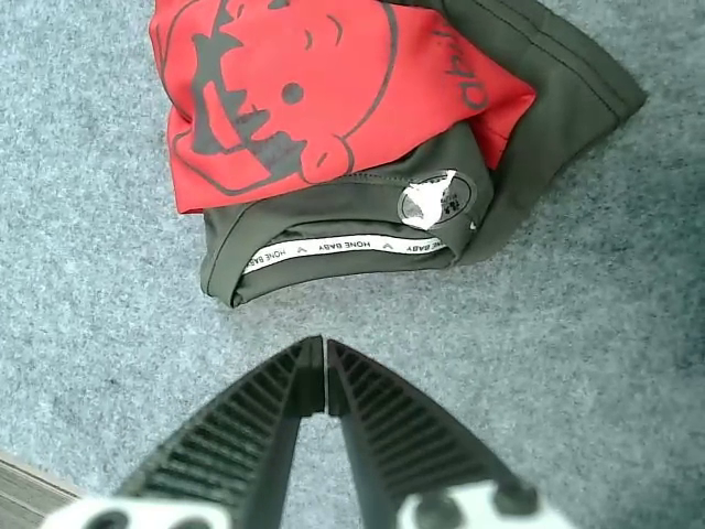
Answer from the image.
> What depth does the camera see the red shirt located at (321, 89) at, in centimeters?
From the lens, the red shirt located at (321, 89) is about 21.6 cm away.
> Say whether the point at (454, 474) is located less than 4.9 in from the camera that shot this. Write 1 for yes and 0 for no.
1
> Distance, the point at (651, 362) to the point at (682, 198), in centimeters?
As the crow flies, the point at (651, 362) to the point at (682, 198) is 8.1 cm.
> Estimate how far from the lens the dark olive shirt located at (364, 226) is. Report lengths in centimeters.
The camera sees the dark olive shirt located at (364, 226) at a depth of 24.1 cm.
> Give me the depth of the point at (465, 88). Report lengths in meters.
The z-distance from the camera to the point at (465, 88) is 0.206 m.
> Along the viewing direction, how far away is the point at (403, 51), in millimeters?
The range from the camera to the point at (403, 51) is 205 mm.
